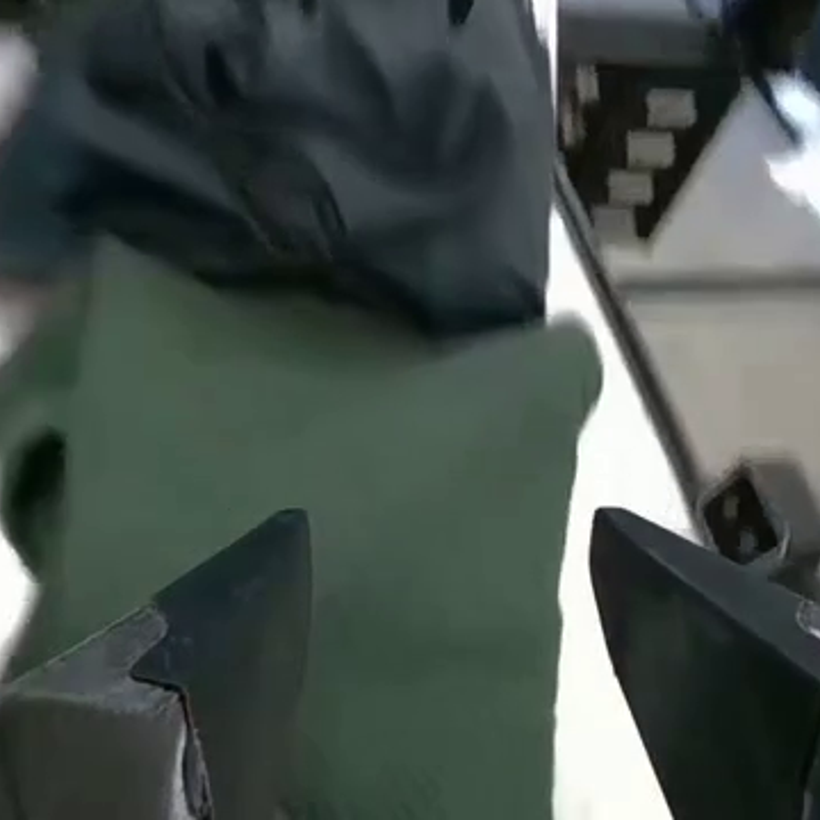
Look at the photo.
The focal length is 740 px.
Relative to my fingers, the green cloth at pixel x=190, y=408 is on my left.
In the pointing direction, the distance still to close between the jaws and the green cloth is 0.22 meters.
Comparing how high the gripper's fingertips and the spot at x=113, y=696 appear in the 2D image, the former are higher.
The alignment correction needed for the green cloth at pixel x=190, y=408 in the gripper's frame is 0.10 meters to the left and 0.05 meters down.
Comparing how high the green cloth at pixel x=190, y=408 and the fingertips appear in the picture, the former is higher.
